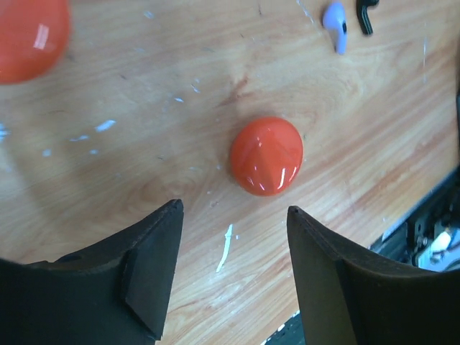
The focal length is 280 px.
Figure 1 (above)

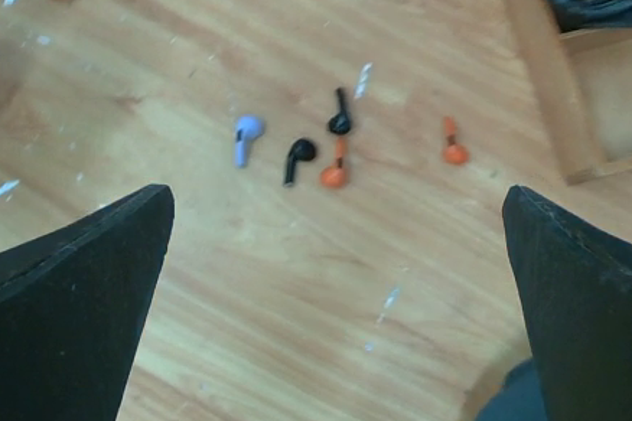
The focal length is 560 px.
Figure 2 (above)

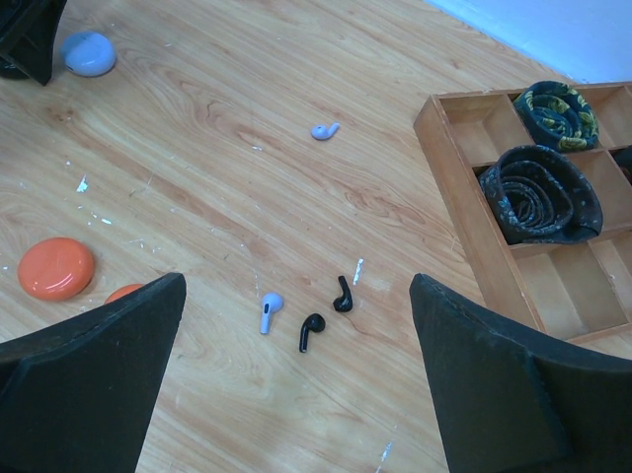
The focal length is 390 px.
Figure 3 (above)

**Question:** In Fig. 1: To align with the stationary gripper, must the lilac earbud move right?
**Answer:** No.

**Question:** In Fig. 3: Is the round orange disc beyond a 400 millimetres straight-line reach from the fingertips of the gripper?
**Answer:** No.

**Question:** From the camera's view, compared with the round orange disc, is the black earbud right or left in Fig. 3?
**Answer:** Right.

